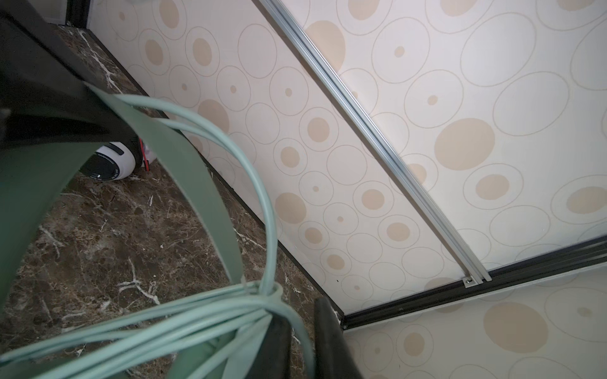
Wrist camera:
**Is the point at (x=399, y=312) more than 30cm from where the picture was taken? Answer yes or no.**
yes

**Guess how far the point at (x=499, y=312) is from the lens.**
48.7cm

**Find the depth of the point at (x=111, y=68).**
57.6cm

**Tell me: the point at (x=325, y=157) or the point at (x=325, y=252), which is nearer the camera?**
the point at (x=325, y=157)

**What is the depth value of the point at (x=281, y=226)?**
70.0cm

